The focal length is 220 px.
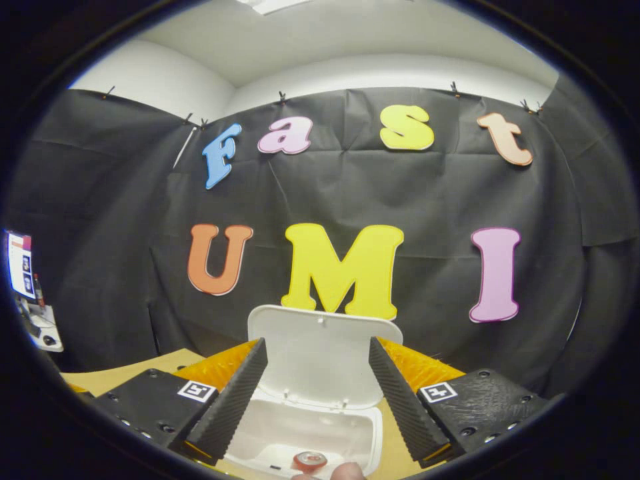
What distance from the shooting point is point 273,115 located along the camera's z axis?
31.75 inches

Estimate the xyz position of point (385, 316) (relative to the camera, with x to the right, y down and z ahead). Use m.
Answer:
(0.179, 0.234, 0.525)

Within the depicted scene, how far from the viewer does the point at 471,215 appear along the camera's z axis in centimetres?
48.9

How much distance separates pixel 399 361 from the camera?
0.333 feet

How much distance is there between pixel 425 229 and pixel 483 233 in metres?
0.17

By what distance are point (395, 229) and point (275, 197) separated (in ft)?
1.35

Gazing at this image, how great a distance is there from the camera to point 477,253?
0.46 meters

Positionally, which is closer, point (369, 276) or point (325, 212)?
point (369, 276)

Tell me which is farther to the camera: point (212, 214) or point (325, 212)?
point (212, 214)

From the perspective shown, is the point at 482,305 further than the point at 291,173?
No

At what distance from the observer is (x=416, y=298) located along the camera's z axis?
50.4cm

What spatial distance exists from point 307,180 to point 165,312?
3.057 feet

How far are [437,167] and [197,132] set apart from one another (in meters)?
1.27

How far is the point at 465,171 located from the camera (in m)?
0.51

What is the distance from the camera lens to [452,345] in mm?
438

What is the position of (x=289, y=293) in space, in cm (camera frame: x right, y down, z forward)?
(-9.5, 18.4, 62.9)

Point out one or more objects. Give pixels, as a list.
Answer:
- pop can (310,461)
- bin (299,433)

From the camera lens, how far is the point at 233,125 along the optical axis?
872 mm
